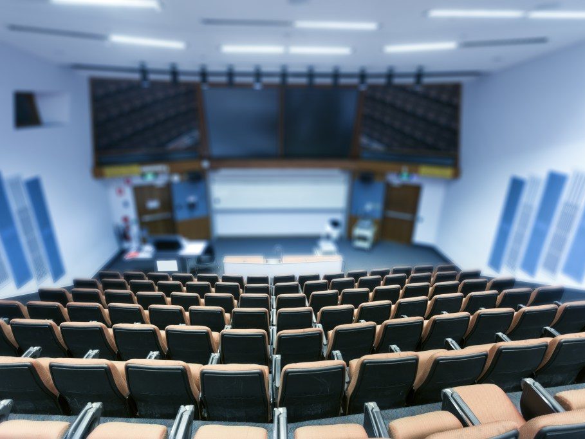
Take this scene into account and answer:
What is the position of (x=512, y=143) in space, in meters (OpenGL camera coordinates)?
(5.38, 1.85, -7.69)

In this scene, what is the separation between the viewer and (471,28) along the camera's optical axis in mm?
5018

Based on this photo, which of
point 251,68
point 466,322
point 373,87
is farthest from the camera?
point 373,87

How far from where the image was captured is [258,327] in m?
3.79

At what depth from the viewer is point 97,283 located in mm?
5296

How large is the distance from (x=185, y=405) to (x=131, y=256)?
760cm

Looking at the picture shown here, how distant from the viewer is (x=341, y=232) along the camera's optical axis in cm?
1212

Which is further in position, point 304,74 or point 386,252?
point 386,252

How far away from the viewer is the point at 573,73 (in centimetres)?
602

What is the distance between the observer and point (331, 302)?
4.55 meters

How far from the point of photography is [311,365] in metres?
2.30

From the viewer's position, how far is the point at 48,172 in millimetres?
7508

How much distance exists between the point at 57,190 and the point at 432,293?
8.90 meters

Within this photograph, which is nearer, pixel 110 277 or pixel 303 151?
pixel 110 277

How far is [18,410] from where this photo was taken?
8.36ft

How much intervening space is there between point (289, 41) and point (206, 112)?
501 cm

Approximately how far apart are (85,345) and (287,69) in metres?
7.96

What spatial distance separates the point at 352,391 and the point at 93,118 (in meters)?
10.5

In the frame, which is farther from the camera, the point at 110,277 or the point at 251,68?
the point at 251,68

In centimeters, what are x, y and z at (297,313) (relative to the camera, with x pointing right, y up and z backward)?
(6, -107, -357)

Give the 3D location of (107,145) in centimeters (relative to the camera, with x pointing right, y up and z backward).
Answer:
(-582, 232, -973)

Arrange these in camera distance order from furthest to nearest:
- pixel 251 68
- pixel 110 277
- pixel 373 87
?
1. pixel 373 87
2. pixel 251 68
3. pixel 110 277

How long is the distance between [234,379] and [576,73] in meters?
7.90
